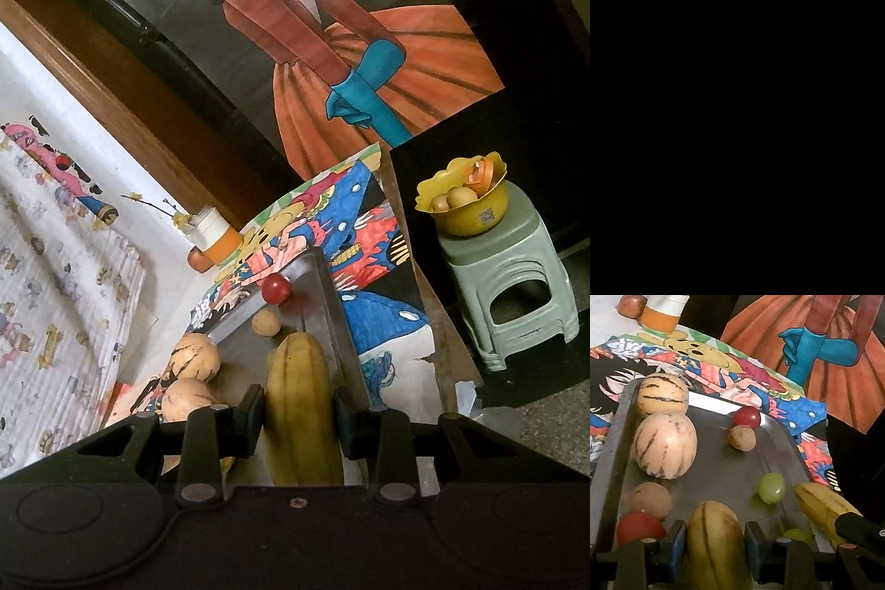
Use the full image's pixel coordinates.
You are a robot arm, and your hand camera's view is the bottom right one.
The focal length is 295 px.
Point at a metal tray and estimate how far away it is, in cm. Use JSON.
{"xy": [618, 436], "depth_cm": 22.8}
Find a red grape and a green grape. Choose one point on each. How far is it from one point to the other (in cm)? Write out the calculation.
Red grape: at (747, 416), depth ≈ 34.0 cm
Green grape: at (771, 487), depth ≈ 25.3 cm
Gap in the image plane ≈ 7.5 cm
Depth gap = 34.0 − 25.3 = 8.7 cm
Distance = √(gap in the image plane² + depth gap²) = √(7.5² + 8.7²) = 11.5 cm
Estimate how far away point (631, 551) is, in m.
0.094
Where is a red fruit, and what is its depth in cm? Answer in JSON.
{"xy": [639, 526], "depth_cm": 15.5}
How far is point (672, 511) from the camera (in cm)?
20.9
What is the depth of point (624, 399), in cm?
28.3
